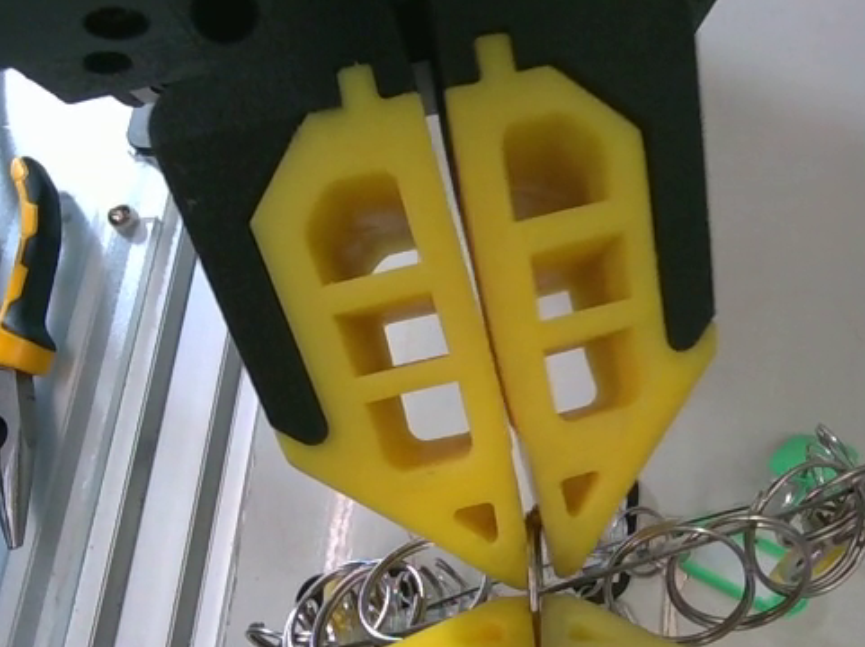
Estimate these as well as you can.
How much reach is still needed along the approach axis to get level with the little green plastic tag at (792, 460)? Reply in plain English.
140 mm.

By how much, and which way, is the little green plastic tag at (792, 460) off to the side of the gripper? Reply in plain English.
90 mm right, more or less.

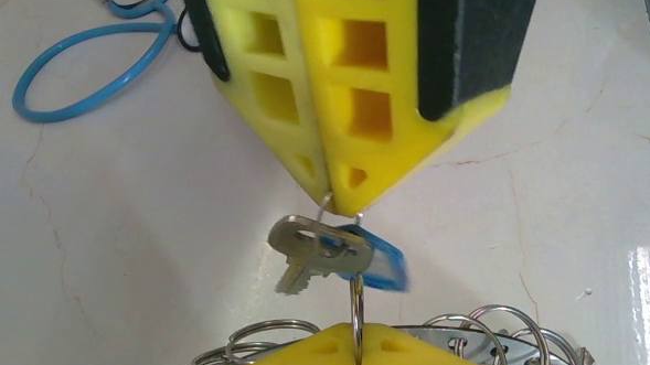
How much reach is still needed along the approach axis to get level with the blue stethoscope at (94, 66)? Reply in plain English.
360 mm.

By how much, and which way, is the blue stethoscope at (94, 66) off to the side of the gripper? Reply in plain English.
258 mm left, more or less.

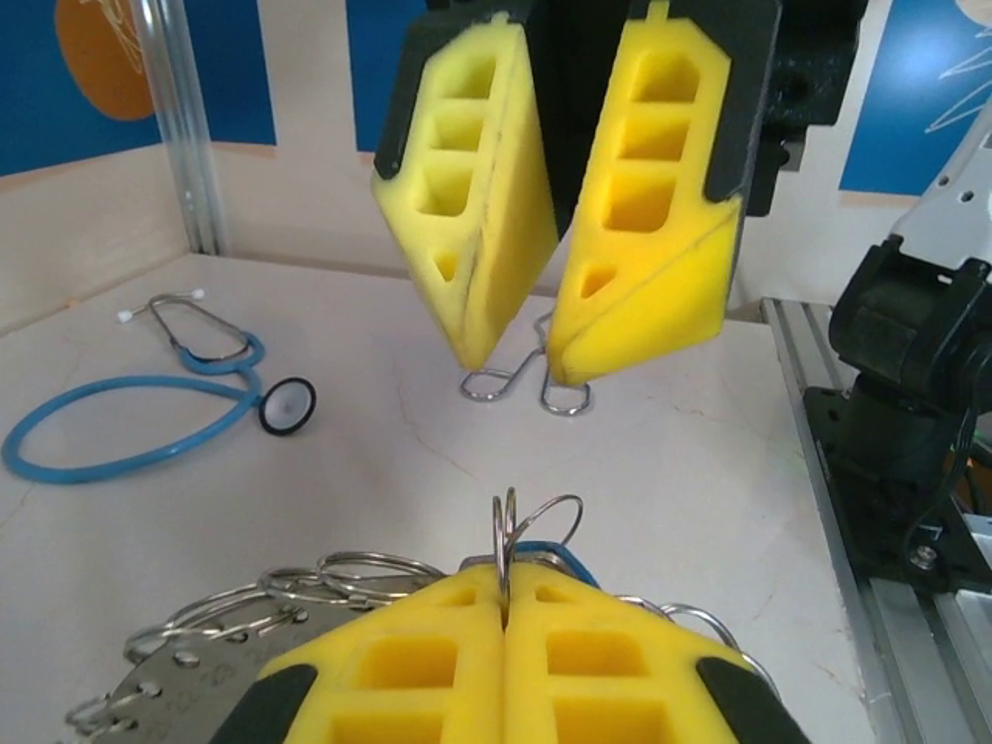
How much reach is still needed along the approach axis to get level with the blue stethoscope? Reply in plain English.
328 mm.

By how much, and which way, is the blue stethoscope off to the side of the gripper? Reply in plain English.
159 mm left, more or less.

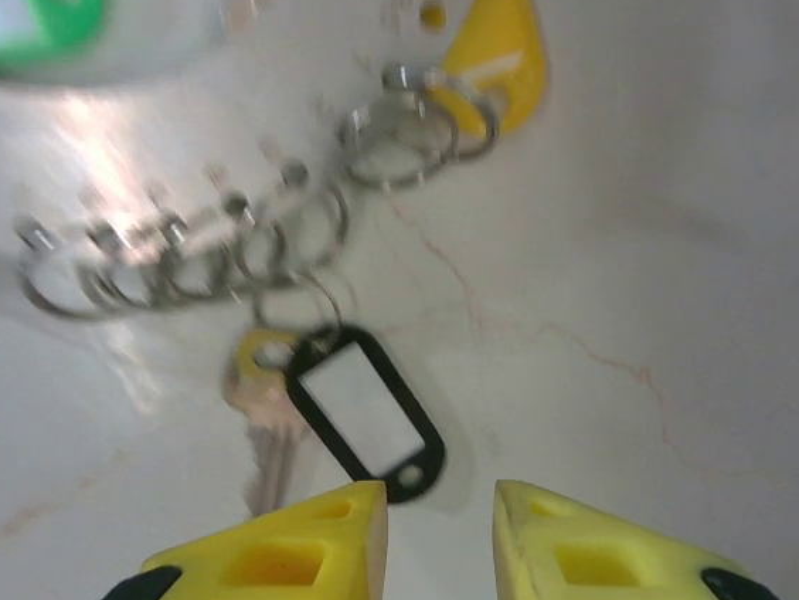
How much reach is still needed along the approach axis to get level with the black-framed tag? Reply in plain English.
32 mm.

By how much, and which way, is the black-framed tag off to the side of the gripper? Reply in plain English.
16 mm left, more or less.

